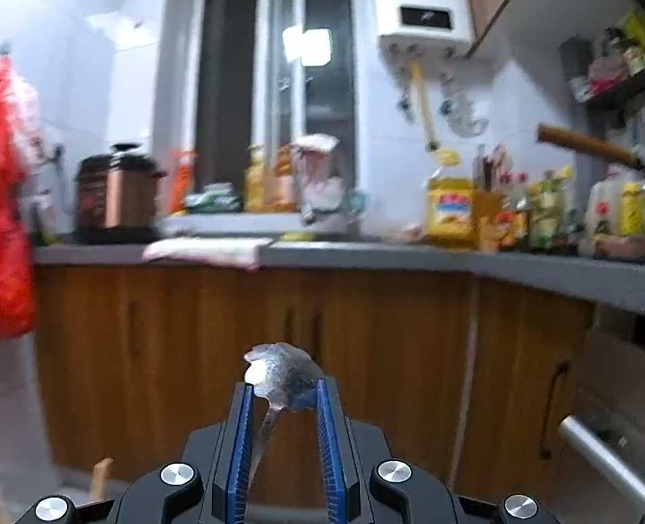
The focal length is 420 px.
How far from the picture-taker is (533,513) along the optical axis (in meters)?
0.061

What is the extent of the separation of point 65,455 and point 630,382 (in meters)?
1.396

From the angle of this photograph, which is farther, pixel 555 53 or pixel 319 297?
pixel 555 53

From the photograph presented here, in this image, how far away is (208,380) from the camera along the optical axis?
97.1 centimetres

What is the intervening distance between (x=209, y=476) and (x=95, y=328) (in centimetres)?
107.7

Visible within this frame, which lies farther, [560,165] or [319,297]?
[560,165]

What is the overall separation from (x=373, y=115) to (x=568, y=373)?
1.239 m

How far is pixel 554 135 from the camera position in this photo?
20.64 inches

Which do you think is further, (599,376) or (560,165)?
(560,165)

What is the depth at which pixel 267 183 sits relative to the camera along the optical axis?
5.058 ft

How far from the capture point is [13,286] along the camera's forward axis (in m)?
0.764

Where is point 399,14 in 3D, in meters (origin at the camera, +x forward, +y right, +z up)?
(1.296, 0.292, 0.890)

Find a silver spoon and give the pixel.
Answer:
(284,368)

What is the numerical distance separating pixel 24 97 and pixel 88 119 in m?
0.485

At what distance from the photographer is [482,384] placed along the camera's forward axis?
0.833m

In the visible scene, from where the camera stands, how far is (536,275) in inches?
22.08

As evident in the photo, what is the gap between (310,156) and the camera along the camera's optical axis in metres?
1.273

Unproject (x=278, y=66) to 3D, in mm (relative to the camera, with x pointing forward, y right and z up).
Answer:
(1647, -173, 843)
